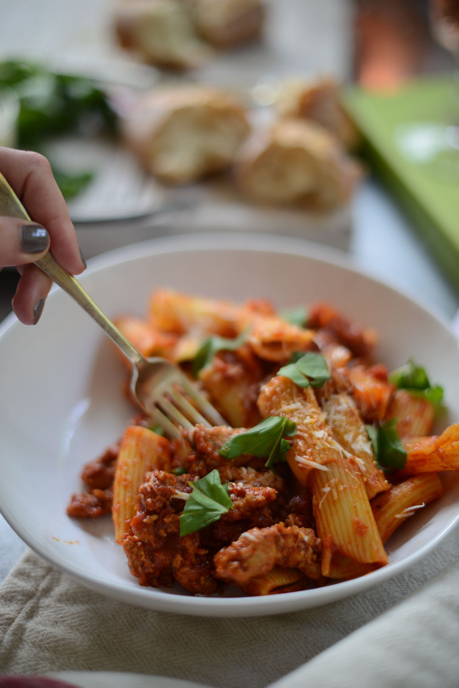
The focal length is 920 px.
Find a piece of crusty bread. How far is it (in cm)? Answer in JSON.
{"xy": [185, 132], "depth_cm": 53.7}
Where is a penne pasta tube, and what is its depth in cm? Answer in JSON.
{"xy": [325, 475], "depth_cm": 31.4}
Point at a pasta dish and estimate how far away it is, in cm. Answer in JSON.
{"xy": [271, 451], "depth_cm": 31.9}
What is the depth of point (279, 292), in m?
0.436
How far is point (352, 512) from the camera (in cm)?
30.9
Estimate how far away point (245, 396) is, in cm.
35.8
